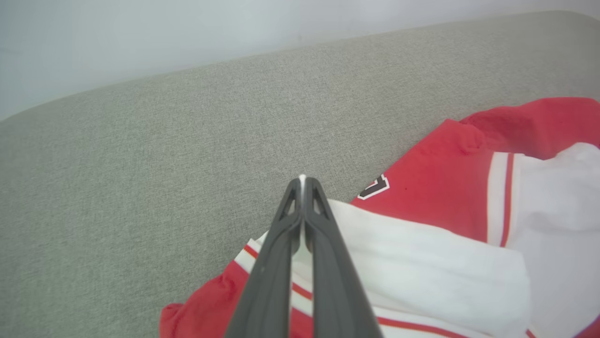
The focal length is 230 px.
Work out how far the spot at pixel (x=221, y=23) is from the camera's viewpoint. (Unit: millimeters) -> 382
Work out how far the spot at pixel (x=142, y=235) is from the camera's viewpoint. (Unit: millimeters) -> 175
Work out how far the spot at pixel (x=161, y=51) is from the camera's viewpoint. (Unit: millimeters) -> 386
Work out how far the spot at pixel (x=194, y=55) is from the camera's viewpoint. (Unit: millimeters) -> 408
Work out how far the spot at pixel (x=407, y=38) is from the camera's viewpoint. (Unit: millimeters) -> 324
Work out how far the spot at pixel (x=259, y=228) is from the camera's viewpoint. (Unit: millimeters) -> 175
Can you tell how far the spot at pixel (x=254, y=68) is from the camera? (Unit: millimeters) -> 282
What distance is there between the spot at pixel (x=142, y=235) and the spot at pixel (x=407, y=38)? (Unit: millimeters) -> 402
